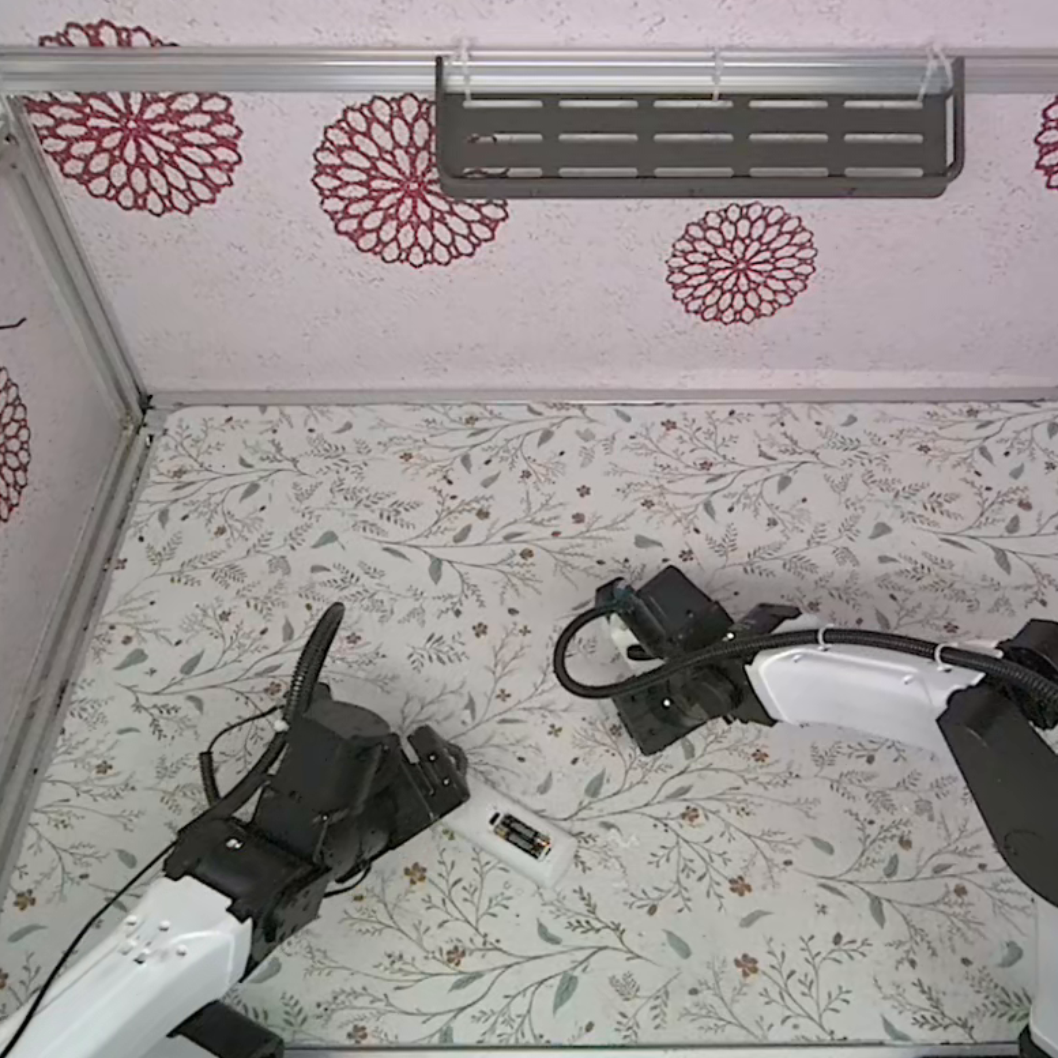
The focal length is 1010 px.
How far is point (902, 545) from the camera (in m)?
1.10
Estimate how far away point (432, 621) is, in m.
1.04
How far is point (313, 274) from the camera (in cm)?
114.1
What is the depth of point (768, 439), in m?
1.20
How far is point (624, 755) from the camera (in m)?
0.94
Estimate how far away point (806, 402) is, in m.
1.24
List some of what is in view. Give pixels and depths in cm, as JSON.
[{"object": "black AAA battery", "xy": [520, 834], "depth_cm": 87.7}]
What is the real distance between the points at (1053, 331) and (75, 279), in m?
1.14
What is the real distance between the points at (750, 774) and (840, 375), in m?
0.56
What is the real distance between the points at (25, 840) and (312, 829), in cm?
41.1
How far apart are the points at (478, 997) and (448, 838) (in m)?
0.13
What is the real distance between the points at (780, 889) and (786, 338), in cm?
64.6
